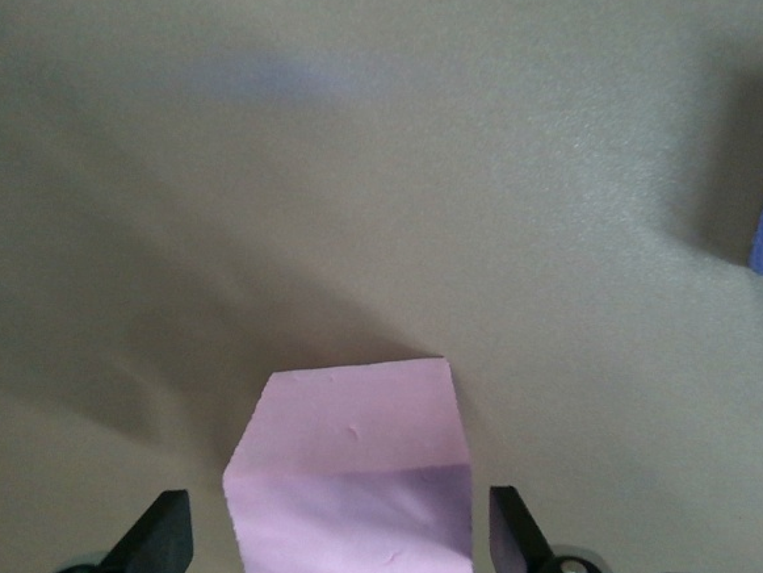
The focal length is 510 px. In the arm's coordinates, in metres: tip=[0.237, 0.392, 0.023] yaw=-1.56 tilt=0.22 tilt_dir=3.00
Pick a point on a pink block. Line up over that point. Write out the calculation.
Pink block: at (352, 498)
Going straight down, the gripper lands at: (341, 496)
Gap right in the picture ≈ 0.006 m
Gap up in the picture ≈ 0.023 m
Picture right, in the arm's axes = (cos(yaw), sin(yaw)) = (cos(-1.56), sin(-1.56)) = (0.011, -1.000)
Picture up, in the arm's axes = (-sin(yaw), cos(yaw)) = (1.000, 0.011)
Move = gap right × picture right + gap up × picture up = 0.006 × (0.011, -1.000) + 0.023 × (1.000, 0.011) = (0.023, -0.006) m
New position = tip + move = (0.237, 0.392) + (0.023, -0.006) = (0.260, 0.386) m
Distance to move = √(0.023² + (-0.006)²) = 0.024 m
Lined up before moving (within 0.02 m)? 0.024 ≥ 0.02, so no
